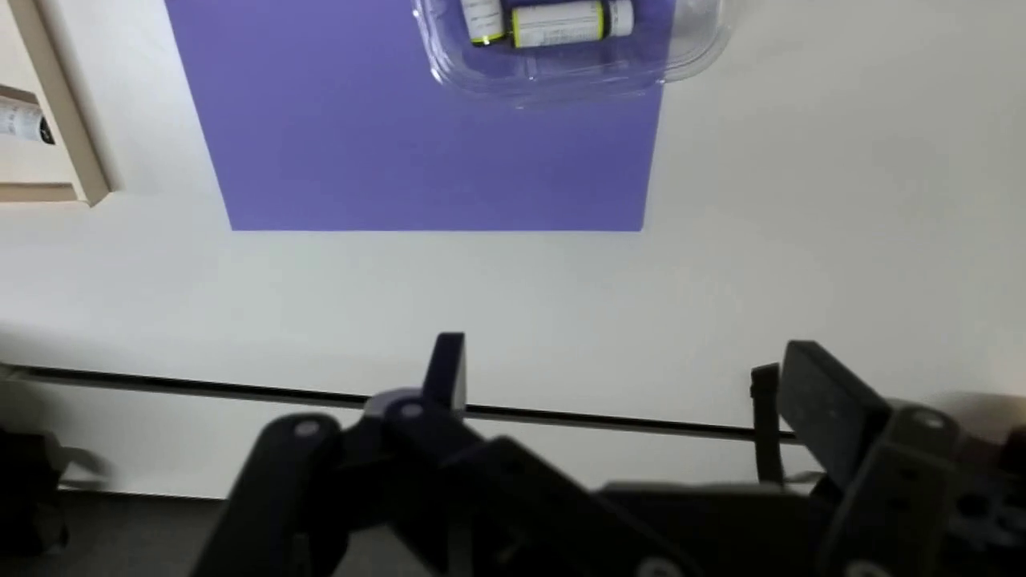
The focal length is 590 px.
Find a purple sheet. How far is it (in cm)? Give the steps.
Pixel: (357, 149)
Edges: (199, 115), (657, 115)
Size in pixels = 657 − 199 = 458 px
Actual size ≈ 32.8 cm
Depth = focal length × actual size / size in pixels = 590 × 32.8 / 458 = 42.3 cm
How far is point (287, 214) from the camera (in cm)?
46.1
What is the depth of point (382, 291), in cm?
50.6
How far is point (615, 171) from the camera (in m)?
0.455
